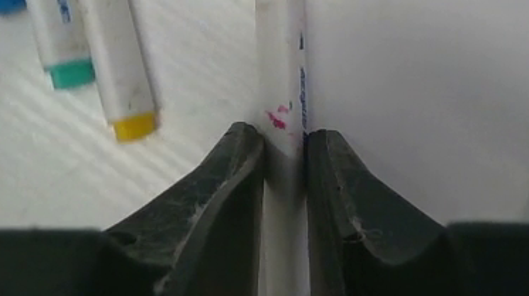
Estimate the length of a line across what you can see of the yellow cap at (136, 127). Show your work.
Real size ≈ 1.1 cm
Edge pixels: (115, 134), (154, 122)
Size in pixels = √((154 − 115)² + (134 − 122)²) = 41 px
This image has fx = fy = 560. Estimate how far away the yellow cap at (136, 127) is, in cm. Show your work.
Distance from the camera = focal length × real size / size in pixels = 560 × 1.1 / 41 = 15.0 cm
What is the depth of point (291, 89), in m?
0.14
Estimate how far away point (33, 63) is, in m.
0.15
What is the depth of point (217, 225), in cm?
8.0
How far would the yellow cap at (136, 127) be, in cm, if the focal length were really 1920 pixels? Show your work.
Distance from the camera = focal length × real size / size in pixels = 1920 × 1.1 / 41 = 51.5 cm
